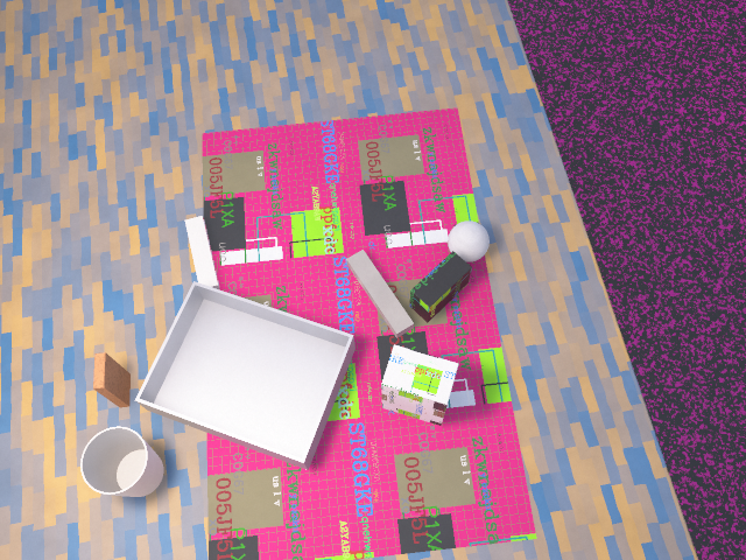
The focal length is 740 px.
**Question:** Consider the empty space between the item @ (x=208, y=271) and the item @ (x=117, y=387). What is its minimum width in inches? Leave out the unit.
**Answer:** 5.6

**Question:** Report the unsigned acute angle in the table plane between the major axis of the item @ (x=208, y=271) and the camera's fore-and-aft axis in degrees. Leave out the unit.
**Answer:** 14

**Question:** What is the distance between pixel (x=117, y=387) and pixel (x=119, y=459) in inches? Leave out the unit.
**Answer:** 3.5

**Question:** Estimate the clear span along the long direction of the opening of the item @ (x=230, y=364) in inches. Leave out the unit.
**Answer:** 8.5

